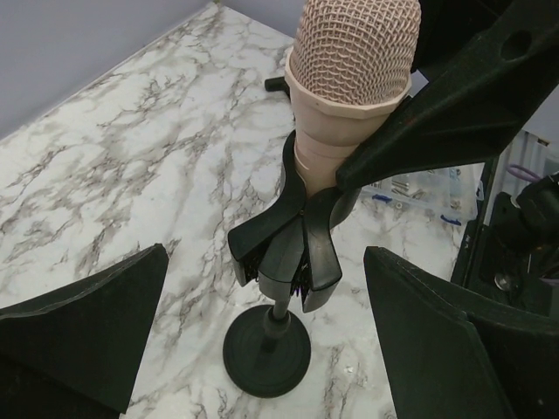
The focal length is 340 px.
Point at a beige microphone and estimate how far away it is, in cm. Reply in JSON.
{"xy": [350, 58], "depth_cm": 11.5}
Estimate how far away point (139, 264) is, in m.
0.123
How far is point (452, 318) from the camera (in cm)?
7.6
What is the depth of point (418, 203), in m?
0.590
